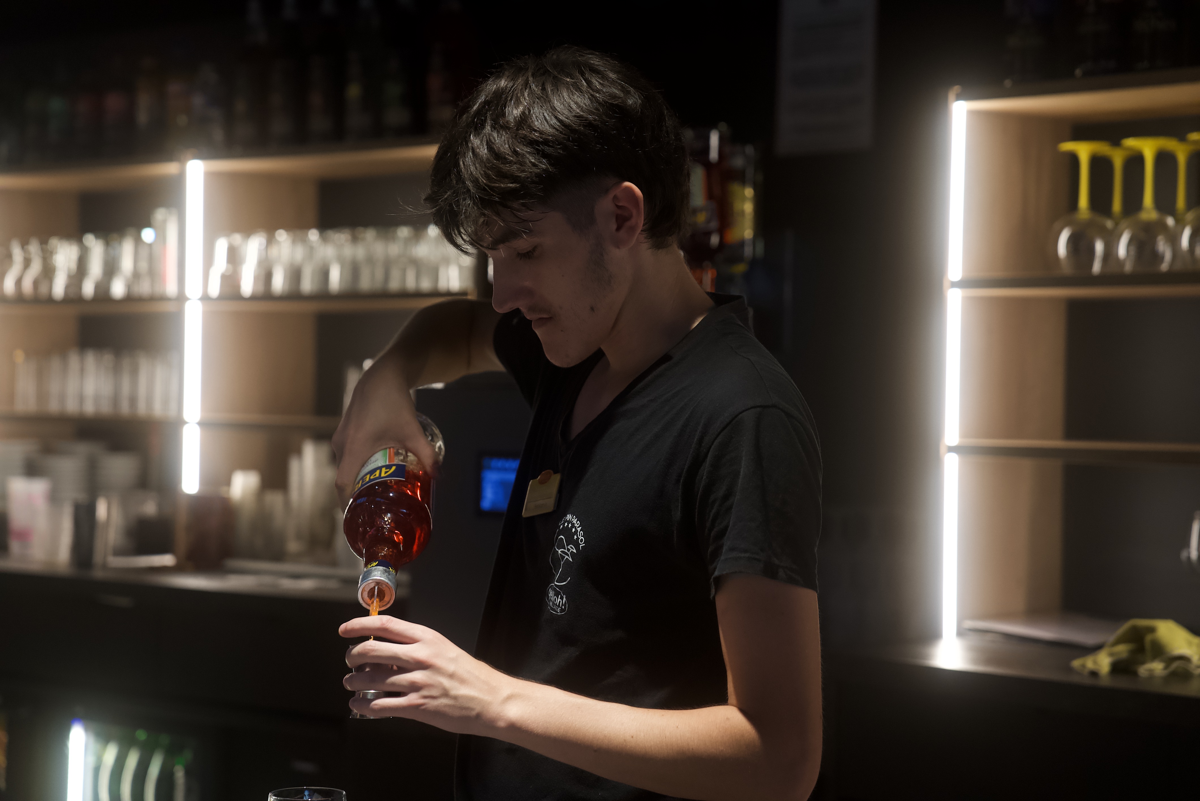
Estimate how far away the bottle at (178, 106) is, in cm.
512.4
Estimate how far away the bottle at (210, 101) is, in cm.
506.1
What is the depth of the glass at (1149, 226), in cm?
361.5
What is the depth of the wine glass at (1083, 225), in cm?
368.6
